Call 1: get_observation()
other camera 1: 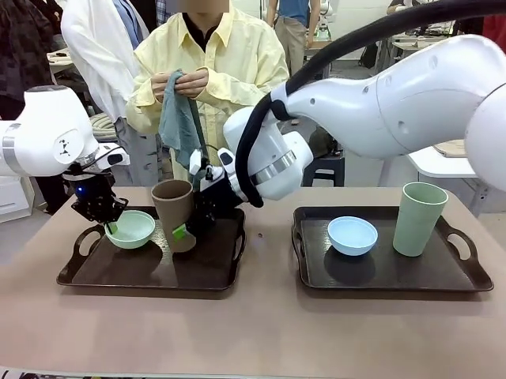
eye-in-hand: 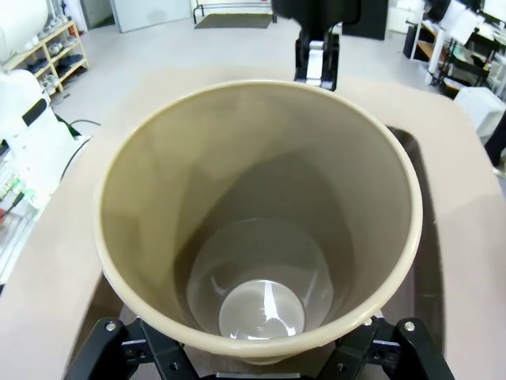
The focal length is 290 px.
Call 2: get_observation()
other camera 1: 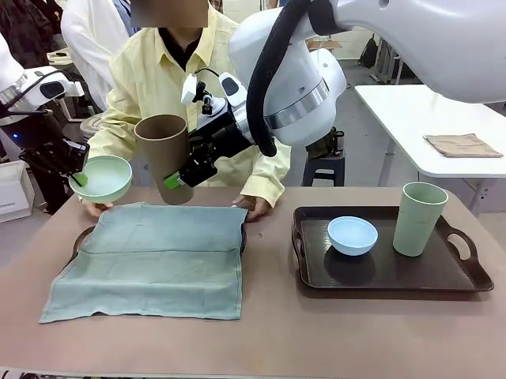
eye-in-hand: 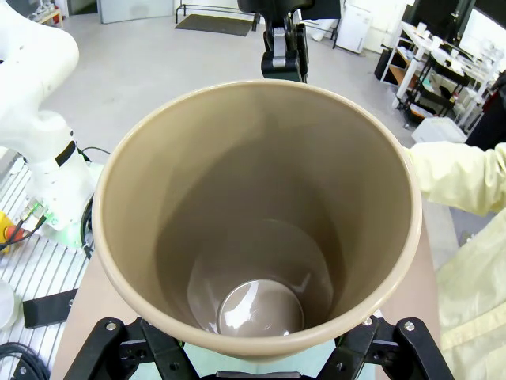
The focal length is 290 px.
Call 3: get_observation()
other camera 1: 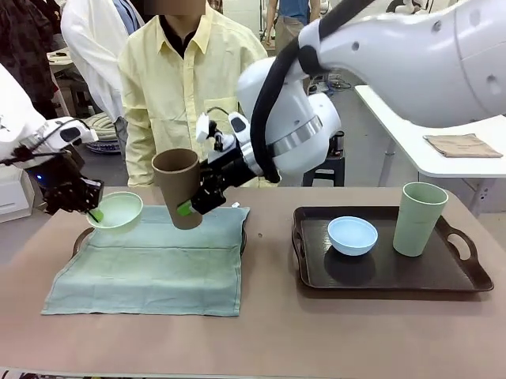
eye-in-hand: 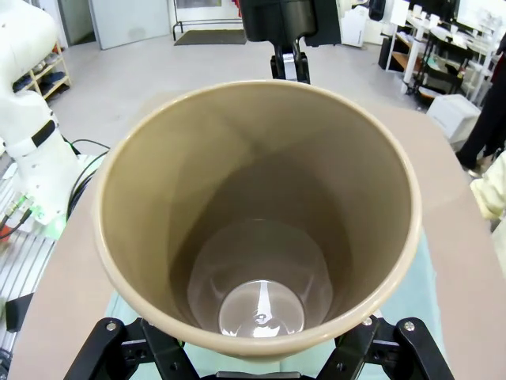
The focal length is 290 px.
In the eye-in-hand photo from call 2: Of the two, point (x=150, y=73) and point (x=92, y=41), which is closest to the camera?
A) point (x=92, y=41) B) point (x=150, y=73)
B)
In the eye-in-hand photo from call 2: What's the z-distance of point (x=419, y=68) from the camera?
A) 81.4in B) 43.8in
A)
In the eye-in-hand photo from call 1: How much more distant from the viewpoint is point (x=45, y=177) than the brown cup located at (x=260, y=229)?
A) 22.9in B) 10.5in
B)
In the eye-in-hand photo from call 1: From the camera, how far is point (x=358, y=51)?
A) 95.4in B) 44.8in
A)
